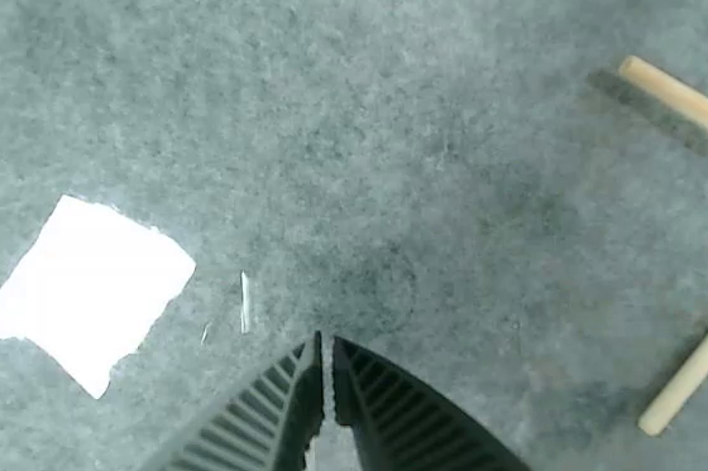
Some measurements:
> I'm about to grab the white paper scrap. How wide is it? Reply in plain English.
The white paper scrap is approximately 3.3 centimeters in width.
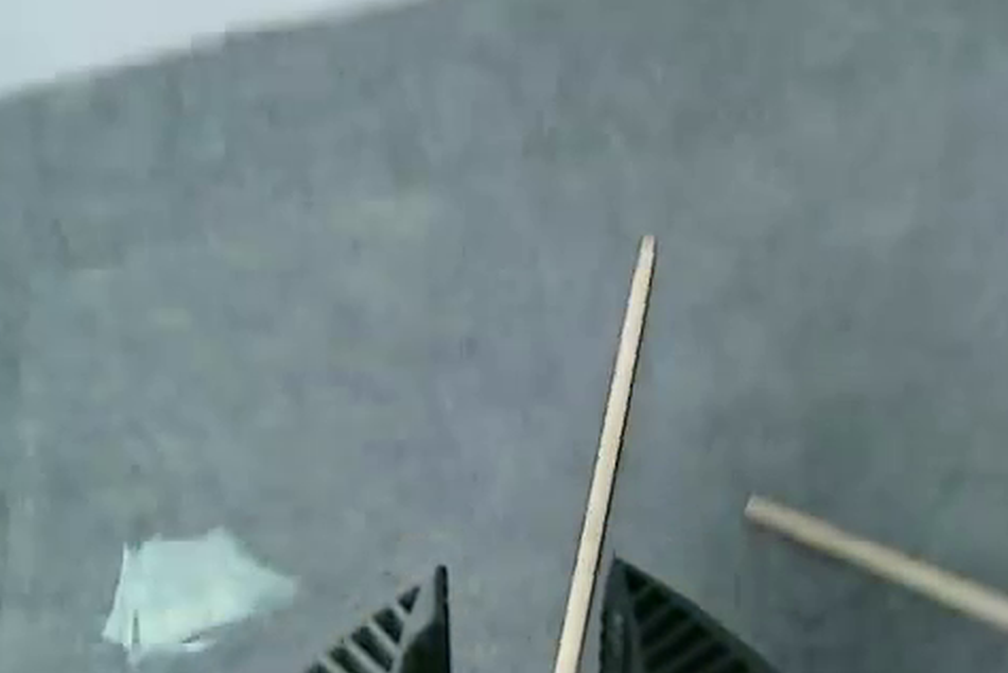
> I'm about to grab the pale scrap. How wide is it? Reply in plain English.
The pale scrap is approximately 3.6 centimeters in width.
